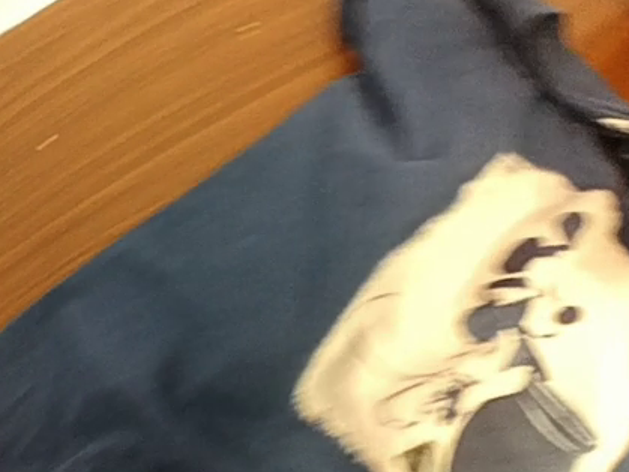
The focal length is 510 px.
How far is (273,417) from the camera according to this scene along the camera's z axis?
19.9 cm

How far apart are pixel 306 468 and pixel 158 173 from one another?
165 mm

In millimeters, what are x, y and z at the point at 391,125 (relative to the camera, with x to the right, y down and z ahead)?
(36, -52, 233)

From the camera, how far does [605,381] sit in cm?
20.1

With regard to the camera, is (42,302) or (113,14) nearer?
(42,302)

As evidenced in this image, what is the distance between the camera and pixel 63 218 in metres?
0.248

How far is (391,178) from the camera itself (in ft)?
0.701

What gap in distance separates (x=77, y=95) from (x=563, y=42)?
300 mm

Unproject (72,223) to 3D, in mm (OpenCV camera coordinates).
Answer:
(-128, -8, 247)

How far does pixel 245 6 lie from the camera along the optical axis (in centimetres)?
31.3

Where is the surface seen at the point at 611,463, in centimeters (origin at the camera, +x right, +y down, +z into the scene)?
(13.3, 9.7, 18.1)

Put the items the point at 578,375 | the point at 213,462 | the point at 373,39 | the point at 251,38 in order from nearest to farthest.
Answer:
the point at 213,462 < the point at 578,375 < the point at 373,39 < the point at 251,38

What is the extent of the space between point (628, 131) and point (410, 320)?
166mm

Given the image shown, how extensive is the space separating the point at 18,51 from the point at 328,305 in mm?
290

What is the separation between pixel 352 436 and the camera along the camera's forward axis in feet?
0.605

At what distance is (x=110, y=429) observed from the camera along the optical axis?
191 mm

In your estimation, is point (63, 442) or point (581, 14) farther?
point (581, 14)

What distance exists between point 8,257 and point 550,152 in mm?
301

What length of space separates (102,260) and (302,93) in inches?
5.57

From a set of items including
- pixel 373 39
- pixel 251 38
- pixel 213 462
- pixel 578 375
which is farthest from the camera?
pixel 251 38

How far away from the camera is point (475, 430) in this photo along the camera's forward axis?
0.652 ft

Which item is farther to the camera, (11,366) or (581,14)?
(581,14)

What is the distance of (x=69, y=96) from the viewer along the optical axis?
28.5cm
